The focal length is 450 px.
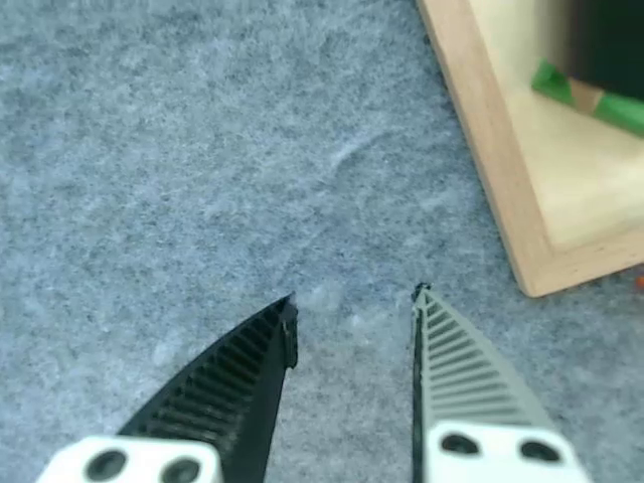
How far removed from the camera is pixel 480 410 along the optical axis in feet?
0.27

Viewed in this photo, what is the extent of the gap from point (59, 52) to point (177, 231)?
6.0cm

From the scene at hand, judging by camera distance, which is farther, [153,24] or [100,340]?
[100,340]

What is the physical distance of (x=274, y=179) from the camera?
0.13 meters

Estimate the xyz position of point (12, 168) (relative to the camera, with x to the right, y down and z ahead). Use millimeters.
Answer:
(-93, -23, 137)

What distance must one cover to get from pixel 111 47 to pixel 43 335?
92 mm

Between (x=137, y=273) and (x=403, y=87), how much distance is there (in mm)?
95

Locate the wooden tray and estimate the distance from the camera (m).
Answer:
(483, 171), 0.118 m

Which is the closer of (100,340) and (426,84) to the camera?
(426,84)

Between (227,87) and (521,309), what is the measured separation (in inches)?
4.09

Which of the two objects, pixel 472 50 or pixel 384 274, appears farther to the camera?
pixel 384 274

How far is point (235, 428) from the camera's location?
3.31 inches

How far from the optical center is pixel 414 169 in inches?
4.95

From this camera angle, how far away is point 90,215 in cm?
13.8

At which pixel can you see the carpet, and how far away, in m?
(152,151), 0.132 m

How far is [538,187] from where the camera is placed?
12.0cm

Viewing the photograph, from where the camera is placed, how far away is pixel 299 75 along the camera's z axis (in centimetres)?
12.4

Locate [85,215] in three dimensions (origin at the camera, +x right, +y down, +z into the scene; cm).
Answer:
(-7.2, -0.8, 13.8)

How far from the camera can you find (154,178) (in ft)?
0.44
